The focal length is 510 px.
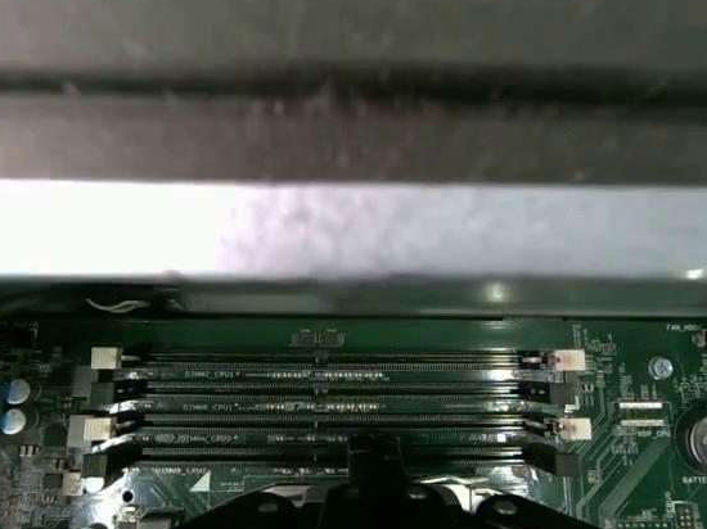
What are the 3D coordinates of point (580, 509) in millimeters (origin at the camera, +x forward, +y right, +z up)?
(169, 74, -80)

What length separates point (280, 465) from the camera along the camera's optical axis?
0.536 feet

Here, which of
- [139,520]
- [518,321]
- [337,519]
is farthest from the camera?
[518,321]

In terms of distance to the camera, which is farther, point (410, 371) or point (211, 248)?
point (410, 371)

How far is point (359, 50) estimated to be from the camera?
2.7cm

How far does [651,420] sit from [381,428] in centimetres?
9.3

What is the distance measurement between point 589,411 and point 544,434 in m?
0.03

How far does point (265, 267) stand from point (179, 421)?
15.4cm

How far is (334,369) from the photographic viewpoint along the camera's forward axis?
6.68 inches

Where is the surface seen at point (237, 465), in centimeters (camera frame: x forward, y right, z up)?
(16.3, -3.7, -6.5)

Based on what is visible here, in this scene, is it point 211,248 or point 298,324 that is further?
point 298,324

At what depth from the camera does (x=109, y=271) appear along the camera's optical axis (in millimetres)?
27

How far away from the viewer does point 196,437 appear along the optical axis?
0.16 metres

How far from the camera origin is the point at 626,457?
0.17m

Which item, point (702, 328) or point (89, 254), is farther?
point (702, 328)

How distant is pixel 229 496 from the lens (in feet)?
0.53

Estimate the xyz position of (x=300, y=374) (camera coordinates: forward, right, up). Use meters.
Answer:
(0.169, -0.018, -0.036)

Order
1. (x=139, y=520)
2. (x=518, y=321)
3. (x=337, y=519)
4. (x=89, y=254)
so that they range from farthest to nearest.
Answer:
(x=518, y=321) → (x=139, y=520) → (x=337, y=519) → (x=89, y=254)

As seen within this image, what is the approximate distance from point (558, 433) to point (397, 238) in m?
0.15

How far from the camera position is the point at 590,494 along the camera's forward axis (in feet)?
0.56

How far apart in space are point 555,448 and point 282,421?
0.282ft

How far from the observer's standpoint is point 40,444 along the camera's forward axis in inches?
6.30

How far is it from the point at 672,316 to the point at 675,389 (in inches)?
0.99
